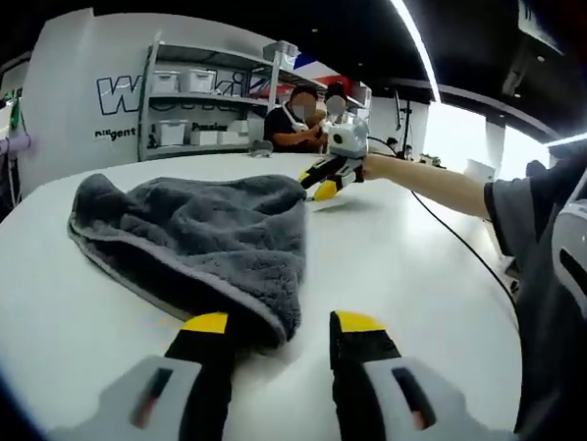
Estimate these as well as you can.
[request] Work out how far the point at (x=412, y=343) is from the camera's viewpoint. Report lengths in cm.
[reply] 13.0
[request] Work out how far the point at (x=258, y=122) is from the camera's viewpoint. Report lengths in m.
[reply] 1.690
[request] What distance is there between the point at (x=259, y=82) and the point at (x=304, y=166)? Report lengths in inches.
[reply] 115.2
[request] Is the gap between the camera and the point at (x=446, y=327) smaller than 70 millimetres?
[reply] No.
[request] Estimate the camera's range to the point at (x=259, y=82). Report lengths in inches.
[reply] 113.2
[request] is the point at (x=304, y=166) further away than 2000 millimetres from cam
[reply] No.
